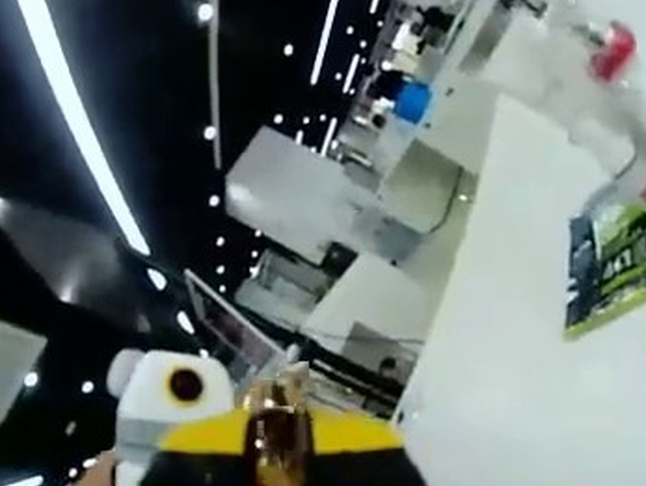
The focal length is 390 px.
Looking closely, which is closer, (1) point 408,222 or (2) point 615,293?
(2) point 615,293

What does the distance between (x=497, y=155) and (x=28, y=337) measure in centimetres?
296.6

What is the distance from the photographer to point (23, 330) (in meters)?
2.090

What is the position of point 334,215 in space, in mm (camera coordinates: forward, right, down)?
(4691, 136, -335)

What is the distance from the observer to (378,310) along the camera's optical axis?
209.7 cm

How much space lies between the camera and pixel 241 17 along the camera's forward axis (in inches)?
133.39

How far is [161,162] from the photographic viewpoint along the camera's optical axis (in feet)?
11.971

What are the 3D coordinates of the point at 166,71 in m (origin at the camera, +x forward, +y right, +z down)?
(2.952, -1.324, -1.493)

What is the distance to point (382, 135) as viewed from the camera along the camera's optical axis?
3.443 meters

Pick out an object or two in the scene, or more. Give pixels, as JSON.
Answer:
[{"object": "gold sachet", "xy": [276, 447]}]

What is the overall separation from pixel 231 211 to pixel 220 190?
0.320 m

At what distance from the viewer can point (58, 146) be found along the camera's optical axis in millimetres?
2240

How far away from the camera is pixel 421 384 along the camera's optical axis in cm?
53.8

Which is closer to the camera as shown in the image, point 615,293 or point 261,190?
point 615,293

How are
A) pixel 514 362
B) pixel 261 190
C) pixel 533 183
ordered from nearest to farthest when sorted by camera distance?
pixel 514 362 → pixel 533 183 → pixel 261 190

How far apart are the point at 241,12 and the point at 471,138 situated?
2.513 m

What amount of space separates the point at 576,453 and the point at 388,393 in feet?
2.344

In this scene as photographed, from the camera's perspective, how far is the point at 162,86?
3023 mm
